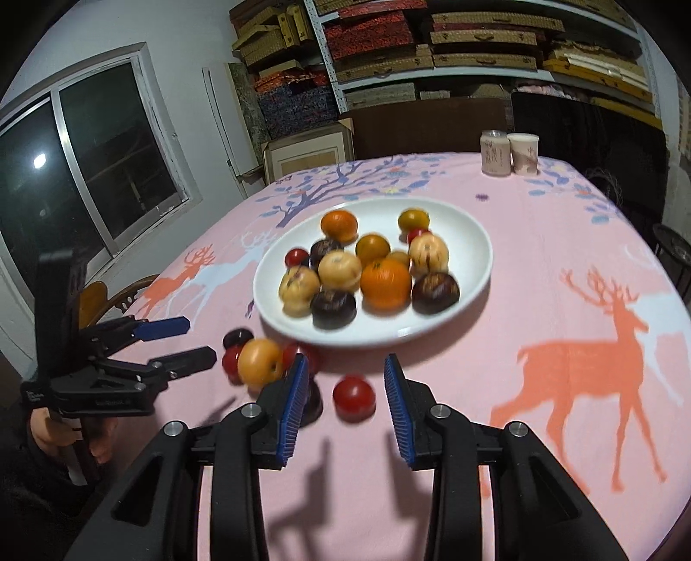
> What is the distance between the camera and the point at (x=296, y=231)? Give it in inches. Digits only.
14.0
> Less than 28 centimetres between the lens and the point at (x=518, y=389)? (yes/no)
yes
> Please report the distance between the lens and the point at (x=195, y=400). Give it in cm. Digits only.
21.6
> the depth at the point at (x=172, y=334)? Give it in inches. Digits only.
8.7
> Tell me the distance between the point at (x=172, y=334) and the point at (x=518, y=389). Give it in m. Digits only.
0.306
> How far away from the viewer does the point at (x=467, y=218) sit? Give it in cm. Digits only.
27.9
